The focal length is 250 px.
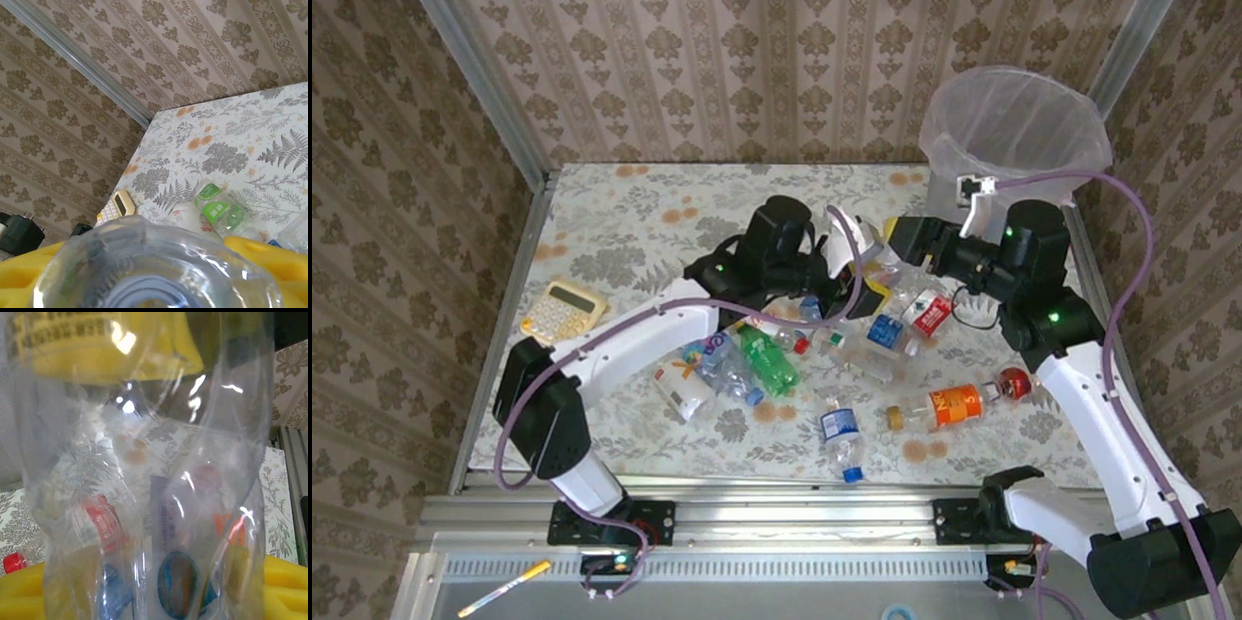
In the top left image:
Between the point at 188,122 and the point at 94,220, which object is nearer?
the point at 188,122

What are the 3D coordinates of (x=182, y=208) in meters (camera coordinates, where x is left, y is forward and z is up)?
(-0.058, 0.500, -0.109)

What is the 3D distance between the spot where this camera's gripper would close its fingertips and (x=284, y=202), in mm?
400

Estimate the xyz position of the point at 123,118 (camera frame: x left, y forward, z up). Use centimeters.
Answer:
(11.9, 96.0, 13.6)

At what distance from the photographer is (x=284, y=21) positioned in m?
0.470

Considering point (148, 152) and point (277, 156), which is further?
point (148, 152)

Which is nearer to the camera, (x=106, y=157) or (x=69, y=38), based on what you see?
(x=69, y=38)

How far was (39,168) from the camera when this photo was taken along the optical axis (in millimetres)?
769

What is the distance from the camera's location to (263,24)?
491 mm

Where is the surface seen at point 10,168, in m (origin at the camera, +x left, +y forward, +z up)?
(0.417, 0.720, -0.044)

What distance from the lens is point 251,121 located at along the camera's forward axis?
586mm

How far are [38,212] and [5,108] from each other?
326mm

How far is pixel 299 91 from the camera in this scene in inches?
21.07

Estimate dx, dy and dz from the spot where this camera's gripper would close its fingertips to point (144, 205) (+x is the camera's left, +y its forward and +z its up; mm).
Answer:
(28, 594, -106)

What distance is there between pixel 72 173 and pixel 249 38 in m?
0.646

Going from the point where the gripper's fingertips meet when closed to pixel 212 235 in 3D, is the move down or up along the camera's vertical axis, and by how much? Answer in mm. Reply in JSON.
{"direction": "down", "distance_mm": 112}

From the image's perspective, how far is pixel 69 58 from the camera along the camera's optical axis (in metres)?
0.820

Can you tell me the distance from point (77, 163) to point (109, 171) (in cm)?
12.5

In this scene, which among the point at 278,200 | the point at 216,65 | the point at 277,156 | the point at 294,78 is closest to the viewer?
the point at 278,200

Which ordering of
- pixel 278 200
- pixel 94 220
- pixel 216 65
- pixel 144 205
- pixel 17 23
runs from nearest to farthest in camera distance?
pixel 278 200
pixel 216 65
pixel 144 205
pixel 17 23
pixel 94 220

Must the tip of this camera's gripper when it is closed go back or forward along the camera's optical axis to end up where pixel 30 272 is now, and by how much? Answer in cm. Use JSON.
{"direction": "back", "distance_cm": 2.3}

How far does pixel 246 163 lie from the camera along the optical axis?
1.730 feet

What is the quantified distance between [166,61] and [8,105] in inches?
18.68

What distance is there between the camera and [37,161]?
76.7 centimetres

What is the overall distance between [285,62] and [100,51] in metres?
0.530

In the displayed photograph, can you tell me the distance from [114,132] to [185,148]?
13.31 inches

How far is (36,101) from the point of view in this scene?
0.768m
